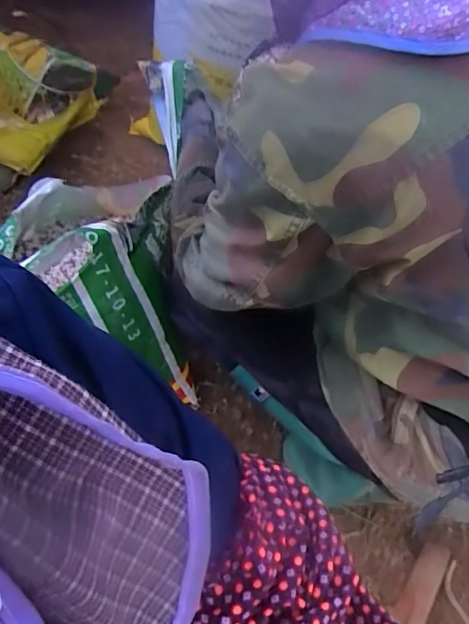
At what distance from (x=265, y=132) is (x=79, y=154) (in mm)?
824

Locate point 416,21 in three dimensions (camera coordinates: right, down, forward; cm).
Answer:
(11.3, -18.1, 32.8)

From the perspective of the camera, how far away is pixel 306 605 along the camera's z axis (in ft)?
0.991

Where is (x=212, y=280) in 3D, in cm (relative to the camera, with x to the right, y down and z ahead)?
(-2.3, -3.2, 53.3)

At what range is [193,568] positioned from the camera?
0.739 ft

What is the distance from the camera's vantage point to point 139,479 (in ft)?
0.699

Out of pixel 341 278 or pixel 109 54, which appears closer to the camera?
pixel 341 278

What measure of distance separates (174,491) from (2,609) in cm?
7.6

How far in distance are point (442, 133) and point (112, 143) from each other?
0.909 meters

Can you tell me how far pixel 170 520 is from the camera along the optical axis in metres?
0.222

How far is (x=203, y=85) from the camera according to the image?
0.804 m

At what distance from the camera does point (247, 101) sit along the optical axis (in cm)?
39.3

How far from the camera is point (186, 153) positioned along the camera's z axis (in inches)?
27.33

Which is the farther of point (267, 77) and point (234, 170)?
point (234, 170)

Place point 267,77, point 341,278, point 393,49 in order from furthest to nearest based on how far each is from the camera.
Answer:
point 341,278, point 267,77, point 393,49

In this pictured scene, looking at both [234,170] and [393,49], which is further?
[234,170]

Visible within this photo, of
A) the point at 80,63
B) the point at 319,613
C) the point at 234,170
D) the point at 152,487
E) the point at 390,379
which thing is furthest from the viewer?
the point at 80,63

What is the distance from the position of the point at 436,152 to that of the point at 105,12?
1.143 meters

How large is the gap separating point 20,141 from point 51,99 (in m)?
0.113

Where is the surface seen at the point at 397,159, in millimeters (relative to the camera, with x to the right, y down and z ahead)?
(111, -105, 361)

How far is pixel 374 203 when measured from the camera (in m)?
0.382

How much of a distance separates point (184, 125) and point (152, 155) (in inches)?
16.93

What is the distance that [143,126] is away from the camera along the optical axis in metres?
1.124
